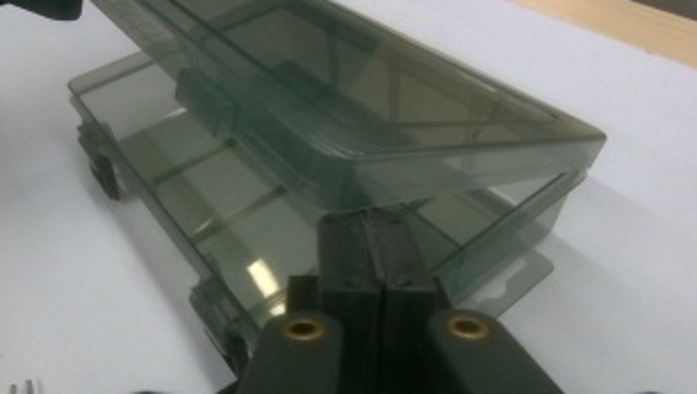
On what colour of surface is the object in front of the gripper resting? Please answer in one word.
White

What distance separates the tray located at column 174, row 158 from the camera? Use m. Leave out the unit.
0.253

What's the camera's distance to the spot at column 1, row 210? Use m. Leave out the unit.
0.232

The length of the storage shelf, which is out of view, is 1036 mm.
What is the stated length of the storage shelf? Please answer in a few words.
1036 mm

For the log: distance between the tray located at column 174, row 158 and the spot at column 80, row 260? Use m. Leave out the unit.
0.071

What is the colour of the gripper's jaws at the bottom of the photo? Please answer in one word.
Black

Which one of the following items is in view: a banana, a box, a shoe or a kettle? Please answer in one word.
Box

